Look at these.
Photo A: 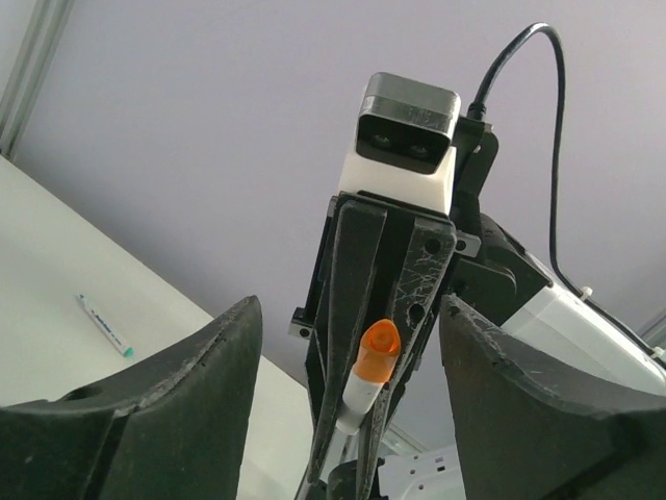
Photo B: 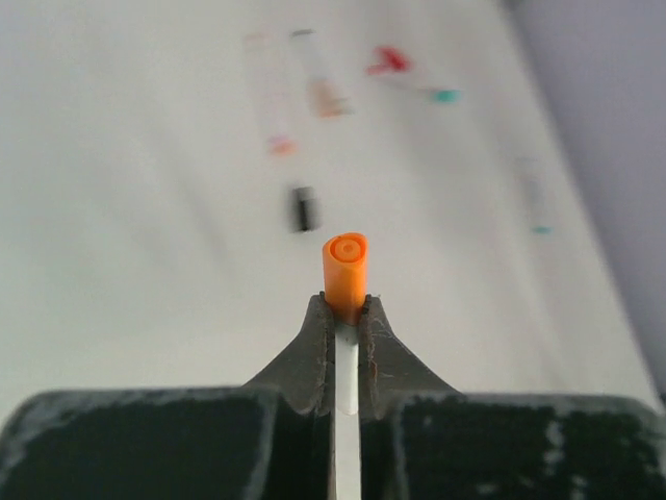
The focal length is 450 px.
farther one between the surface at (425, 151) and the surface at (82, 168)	the surface at (425, 151)
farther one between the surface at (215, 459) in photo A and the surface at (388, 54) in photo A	the surface at (388, 54) in photo A
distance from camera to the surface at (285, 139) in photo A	0.702 metres
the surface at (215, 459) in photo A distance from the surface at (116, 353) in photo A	0.554 metres
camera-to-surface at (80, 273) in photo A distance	0.657 metres
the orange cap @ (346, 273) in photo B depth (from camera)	0.117 metres
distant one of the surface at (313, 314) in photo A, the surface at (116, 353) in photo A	the surface at (116, 353) in photo A
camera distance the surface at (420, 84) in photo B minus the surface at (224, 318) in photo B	0.225 metres
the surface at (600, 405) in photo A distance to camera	0.058 metres
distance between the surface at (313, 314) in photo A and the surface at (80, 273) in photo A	0.532 metres
